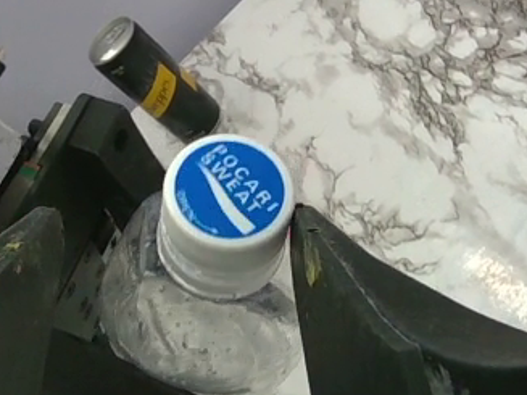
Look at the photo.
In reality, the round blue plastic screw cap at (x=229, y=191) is 29 millimeters wide.
